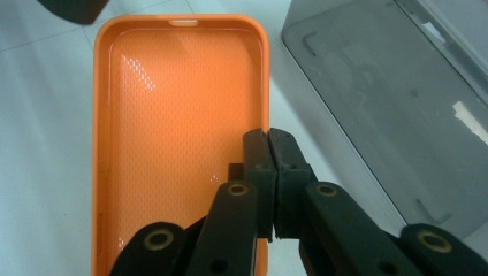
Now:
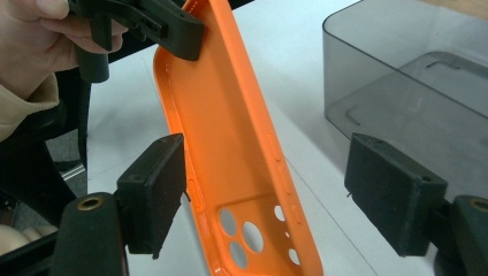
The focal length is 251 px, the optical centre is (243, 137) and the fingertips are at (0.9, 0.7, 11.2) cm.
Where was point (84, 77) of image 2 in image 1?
out of view
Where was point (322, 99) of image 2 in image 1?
[284, 18]
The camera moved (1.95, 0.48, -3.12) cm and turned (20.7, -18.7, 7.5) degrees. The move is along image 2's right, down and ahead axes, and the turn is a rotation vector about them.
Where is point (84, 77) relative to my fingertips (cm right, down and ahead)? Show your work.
In image 1: out of view, so can't triangulate
Depth by eye: about 22.0 cm
Right of the camera: about -14.1 cm
Down from the camera: about -5.3 cm
Offset = (right, down, depth) - fingertips = (-14.1, -5.3, 22.0) - (0.9, 0.7, 11.2) = (-15.0, -6.0, 10.8) cm
Is that point where the fingertips would close? no
